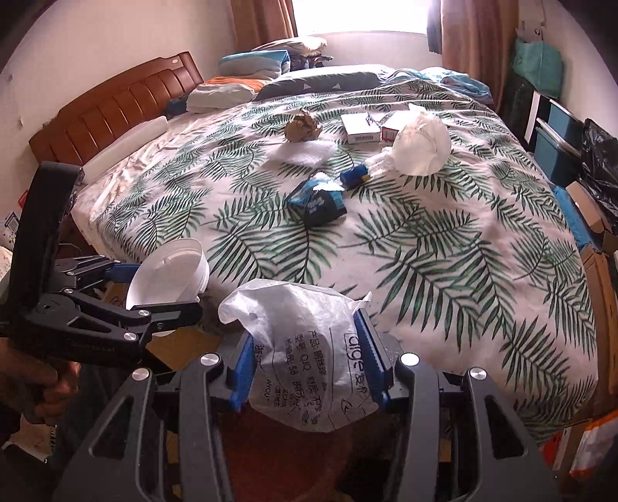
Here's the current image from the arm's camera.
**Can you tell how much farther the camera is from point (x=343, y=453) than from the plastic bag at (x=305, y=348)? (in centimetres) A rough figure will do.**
20 centimetres

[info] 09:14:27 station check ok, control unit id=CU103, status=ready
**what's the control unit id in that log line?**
it's CU103

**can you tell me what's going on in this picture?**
a gripper is holding a crinkly white printed bag in front of a bed with a leafy bedspread and some scattered items on it, while another gripper on the left holds a white bowl-like container.

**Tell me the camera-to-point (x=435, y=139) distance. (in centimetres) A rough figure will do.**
28 centimetres

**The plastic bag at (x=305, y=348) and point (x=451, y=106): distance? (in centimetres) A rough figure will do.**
86 centimetres

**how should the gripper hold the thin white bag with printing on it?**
pinch it gently but firmly so the thin plastic doesn't slip or tear.

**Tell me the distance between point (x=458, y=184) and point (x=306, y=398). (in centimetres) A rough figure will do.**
35 centimetres

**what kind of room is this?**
it looks like a bedroom, with a big bed taking up most of the view.

